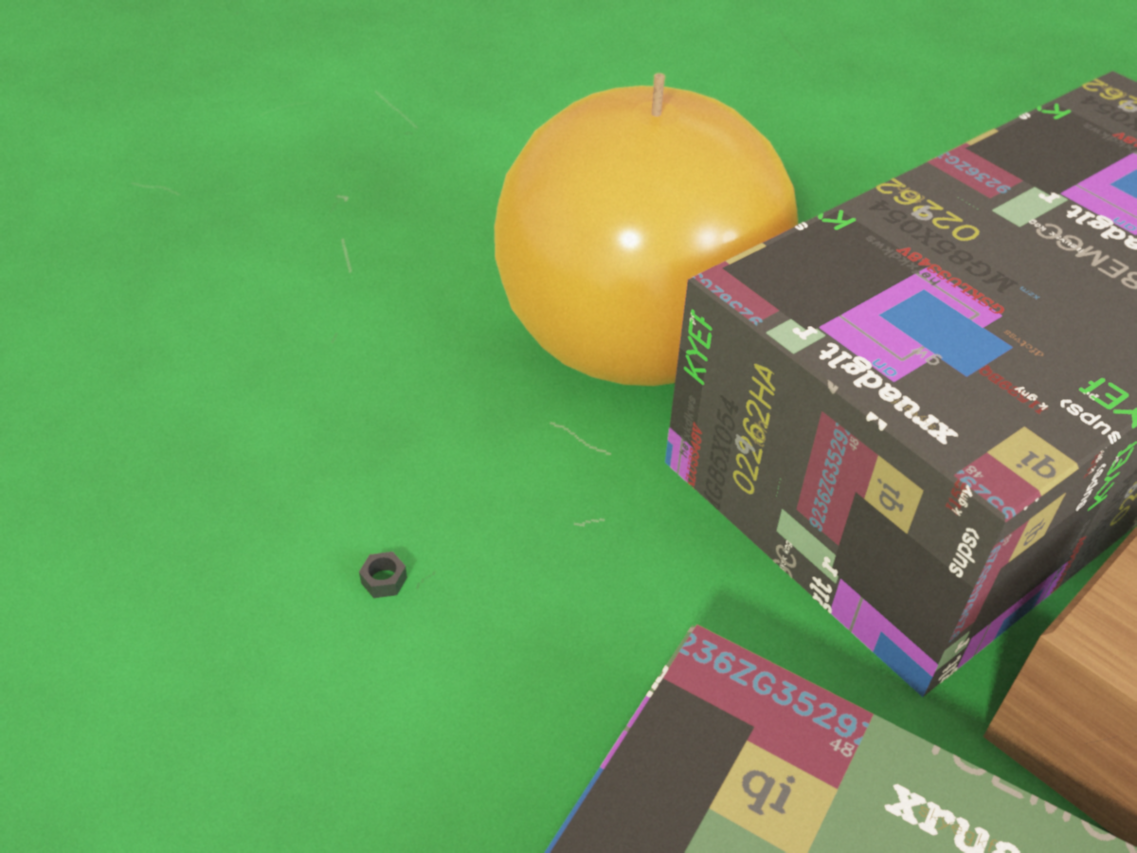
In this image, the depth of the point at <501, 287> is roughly 349 millimetres.
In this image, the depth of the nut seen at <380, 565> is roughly 271 millimetres.
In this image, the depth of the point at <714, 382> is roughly 263 millimetres.
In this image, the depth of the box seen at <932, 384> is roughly 231 millimetres.
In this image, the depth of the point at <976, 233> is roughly 267 millimetres.
